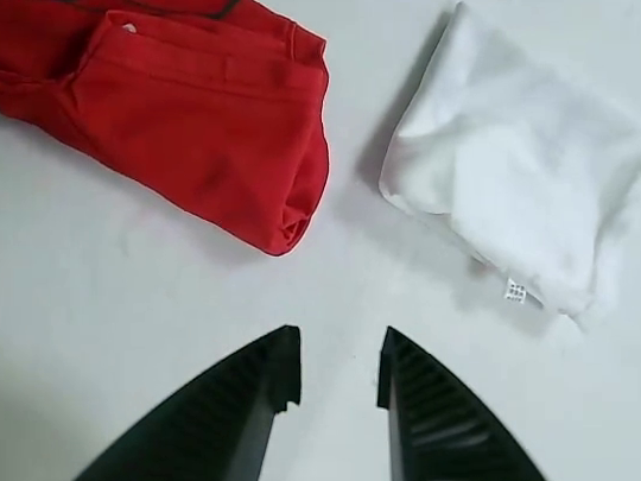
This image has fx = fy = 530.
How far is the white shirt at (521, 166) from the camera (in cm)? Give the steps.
Real span ≈ 15.5 cm
Endpoints: (413, 97), (618, 229)
Apparent span = √((618 - 413)² + (229 - 97)²) = 244 px
Depth = focal length × real span / apparent span = 530 × 15.5 / 244 = 33.7 cm
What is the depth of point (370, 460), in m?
0.301
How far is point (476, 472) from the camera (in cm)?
8.5
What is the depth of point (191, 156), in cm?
25.5
